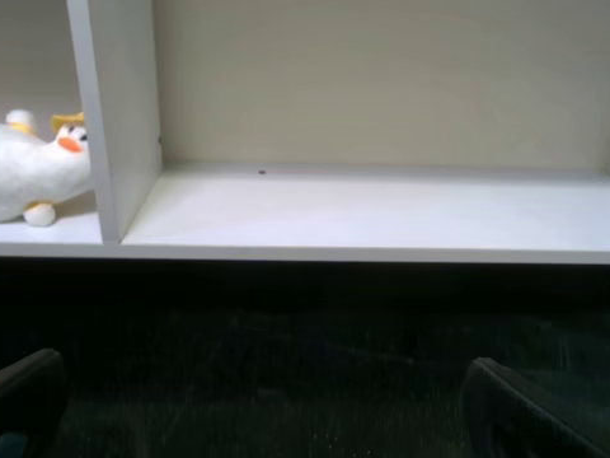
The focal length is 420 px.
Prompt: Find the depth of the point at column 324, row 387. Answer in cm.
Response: The point at column 324, row 387 sits 31.7 cm from the camera.

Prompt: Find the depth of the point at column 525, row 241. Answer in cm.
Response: Seen from the camera, the point at column 525, row 241 lies at a depth of 35.5 cm.

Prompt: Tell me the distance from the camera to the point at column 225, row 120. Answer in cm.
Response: The scene depth at the point at column 225, row 120 is 45.8 cm.

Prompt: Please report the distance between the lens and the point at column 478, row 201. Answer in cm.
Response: From the lens, the point at column 478, row 201 is about 42.3 cm away.

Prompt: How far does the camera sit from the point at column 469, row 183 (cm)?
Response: Measured from the camera, the point at column 469, row 183 is 46.5 cm away.

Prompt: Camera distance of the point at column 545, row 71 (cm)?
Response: The distance between the lens and the point at column 545, row 71 is 47.4 cm.

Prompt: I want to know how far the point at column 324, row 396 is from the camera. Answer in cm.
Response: The point at column 324, row 396 appears at a camera distance of 31.0 cm.

